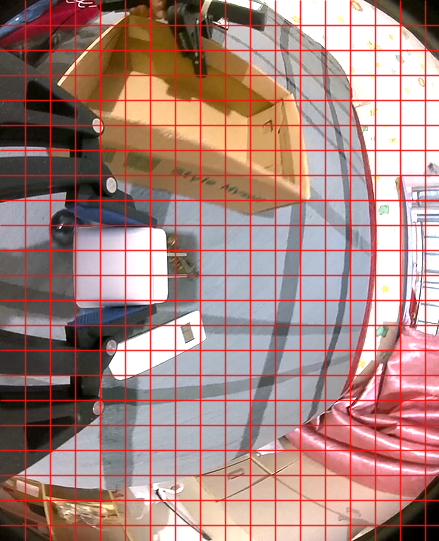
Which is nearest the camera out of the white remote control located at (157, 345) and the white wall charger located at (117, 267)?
The white wall charger is the nearer one.

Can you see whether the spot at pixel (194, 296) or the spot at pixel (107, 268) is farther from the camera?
The spot at pixel (194, 296) is further.

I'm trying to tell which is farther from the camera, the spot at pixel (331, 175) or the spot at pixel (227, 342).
Probably the spot at pixel (331, 175).

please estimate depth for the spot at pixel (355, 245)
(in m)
That's 0.572 metres.

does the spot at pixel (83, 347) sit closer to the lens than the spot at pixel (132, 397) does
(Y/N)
Y

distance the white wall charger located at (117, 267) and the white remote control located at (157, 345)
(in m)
It comes to 0.175 metres.

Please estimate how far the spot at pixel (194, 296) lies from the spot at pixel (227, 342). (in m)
My estimate is 0.099 metres.

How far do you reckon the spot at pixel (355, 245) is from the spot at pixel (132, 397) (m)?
My estimate is 0.744 metres.

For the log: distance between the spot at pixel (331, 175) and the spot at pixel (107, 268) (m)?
Approximately 0.650 metres.

